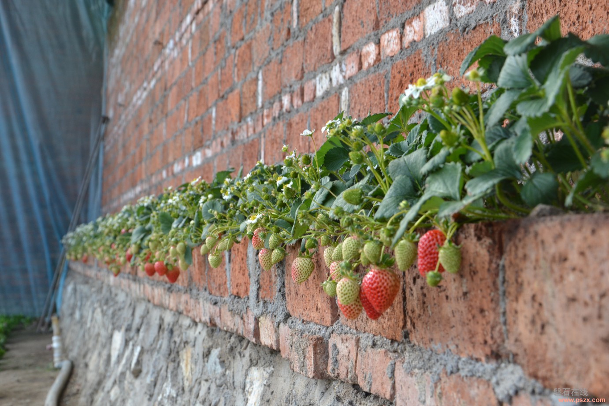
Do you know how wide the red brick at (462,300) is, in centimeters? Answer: 11.9
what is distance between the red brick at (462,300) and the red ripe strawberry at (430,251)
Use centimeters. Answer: 5.2
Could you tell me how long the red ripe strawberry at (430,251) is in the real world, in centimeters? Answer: 4.1
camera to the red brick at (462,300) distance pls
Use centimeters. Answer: 65.6
